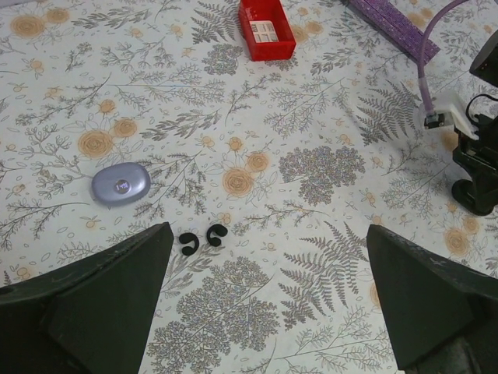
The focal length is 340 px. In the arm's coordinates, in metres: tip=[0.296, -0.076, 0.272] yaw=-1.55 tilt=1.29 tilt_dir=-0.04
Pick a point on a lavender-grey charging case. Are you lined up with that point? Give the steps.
Lavender-grey charging case: at (123, 182)
Spot straight below the gripper: (222, 296)
Error right in the picture ≈ -0.122 m
Error up in the picture ≈ 0.116 m
Picture right, in the arm's axes = (cos(yaw), sin(yaw)) = (cos(-1.55), sin(-1.55)) = (0.021, -1.000)
Picture up, in the arm's axes = (-sin(yaw), cos(yaw)) = (1.000, 0.021)
Move = error right × picture right + error up × picture up = -0.122 × (0.021, -1.000) + 0.116 × (1.000, 0.021) = (0.113, 0.124) m
Goal = tip + move = (0.296, -0.076) + (0.113, 0.124) = (0.409, 0.048) m
Length of the move = √(0.113² + 0.124²) = 0.168 m
Lined up (within 0.02 m)? 0.168 ≥ 0.02, so no
